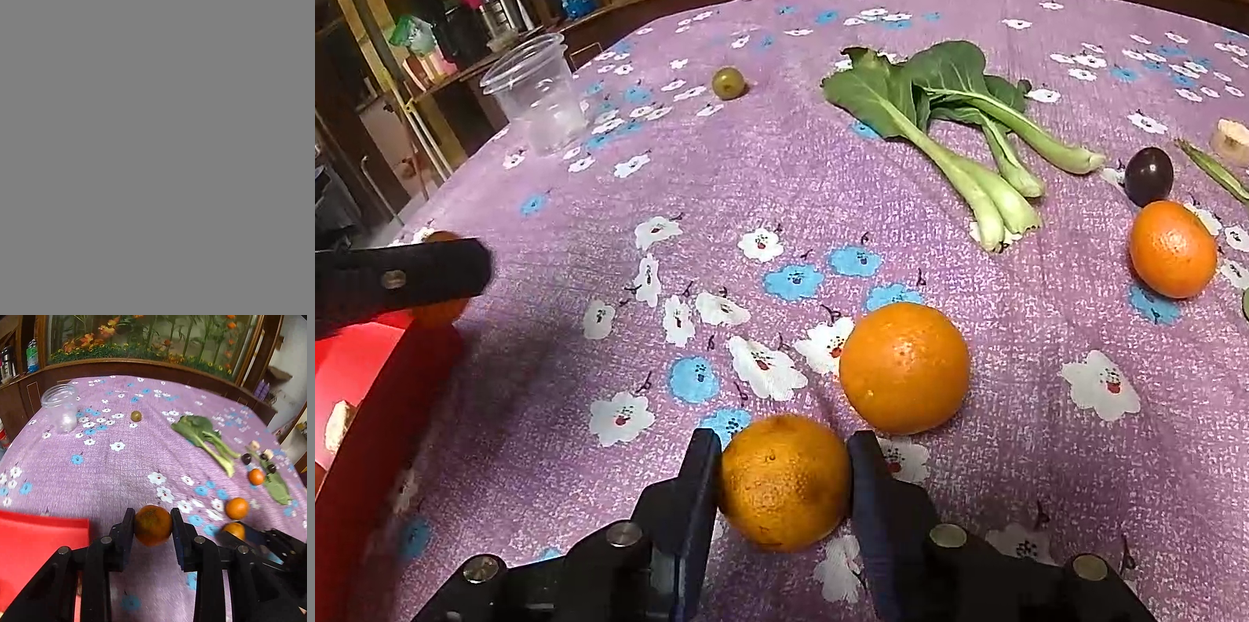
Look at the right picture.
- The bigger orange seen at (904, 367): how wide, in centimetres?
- Around 3.5 cm.
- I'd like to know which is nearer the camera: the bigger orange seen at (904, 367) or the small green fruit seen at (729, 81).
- The bigger orange.
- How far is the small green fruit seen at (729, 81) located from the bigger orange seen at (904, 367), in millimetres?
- Around 270 mm.
